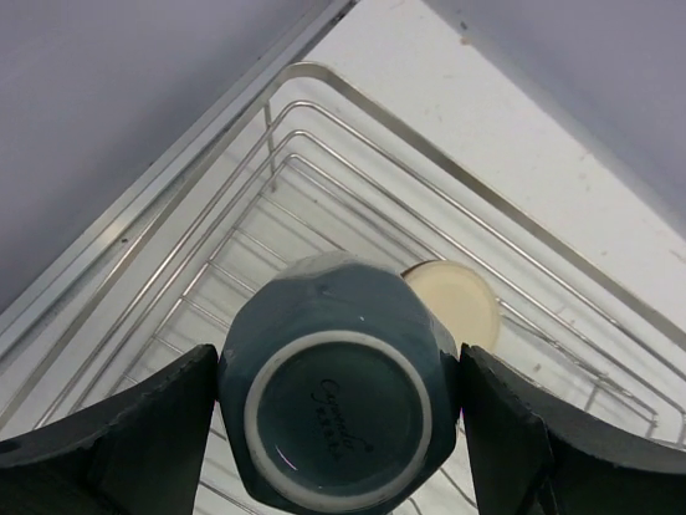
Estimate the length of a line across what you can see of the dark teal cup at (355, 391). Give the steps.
Real size ≈ 6.2 cm
Edge pixels: (219, 391), (455, 391)
Size in the image = 455 - 219 = 236 px
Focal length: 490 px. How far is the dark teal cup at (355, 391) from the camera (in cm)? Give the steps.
Distance = focal length × real size / size in the image = 490 × 6.2 / 236 = 12.9 cm
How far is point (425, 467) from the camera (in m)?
0.124
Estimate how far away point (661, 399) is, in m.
0.432
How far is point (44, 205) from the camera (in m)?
0.305
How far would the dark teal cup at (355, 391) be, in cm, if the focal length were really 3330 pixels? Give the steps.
Distance = focal length × real size / size in the image = 3330 × 6.2 / 236 = 87.5 cm
